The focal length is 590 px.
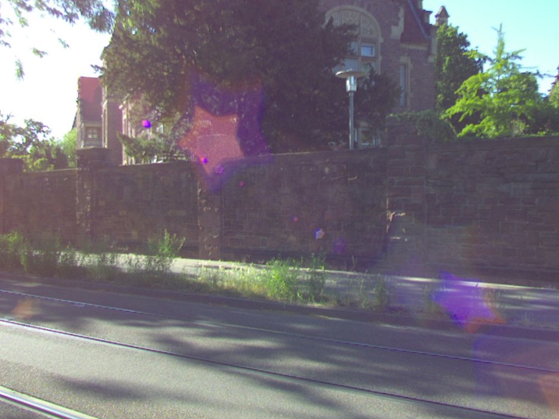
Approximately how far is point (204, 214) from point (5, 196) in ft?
29.8

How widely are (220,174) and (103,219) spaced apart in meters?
4.41

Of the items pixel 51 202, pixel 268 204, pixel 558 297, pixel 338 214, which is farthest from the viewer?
pixel 51 202

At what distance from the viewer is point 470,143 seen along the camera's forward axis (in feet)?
32.4

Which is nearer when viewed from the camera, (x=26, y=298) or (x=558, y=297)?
(x=558, y=297)

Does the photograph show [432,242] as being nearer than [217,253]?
Yes

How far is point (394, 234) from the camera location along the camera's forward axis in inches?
418

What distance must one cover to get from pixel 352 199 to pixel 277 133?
838cm

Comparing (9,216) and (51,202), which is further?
(9,216)

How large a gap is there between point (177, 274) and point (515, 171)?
6102 mm

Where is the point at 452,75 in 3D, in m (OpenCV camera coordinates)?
(18.42, -13.96, 63.15)

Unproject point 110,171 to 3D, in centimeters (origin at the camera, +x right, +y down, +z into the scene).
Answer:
(-452, -100, 1563)

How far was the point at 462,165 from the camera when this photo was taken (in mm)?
9969

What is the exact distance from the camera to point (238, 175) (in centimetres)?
1292

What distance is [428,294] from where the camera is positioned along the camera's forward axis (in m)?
8.73

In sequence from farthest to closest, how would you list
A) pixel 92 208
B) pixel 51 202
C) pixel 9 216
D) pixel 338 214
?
pixel 9 216 > pixel 51 202 > pixel 92 208 > pixel 338 214

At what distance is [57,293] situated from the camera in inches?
397

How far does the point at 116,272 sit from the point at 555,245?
7.44 meters

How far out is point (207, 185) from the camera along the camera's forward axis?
1337 centimetres

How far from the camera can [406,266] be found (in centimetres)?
1050

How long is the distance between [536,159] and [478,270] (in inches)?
76.8

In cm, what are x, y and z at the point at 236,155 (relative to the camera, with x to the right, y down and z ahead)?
(-101, -123, 1358)

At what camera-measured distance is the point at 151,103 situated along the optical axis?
1919 centimetres
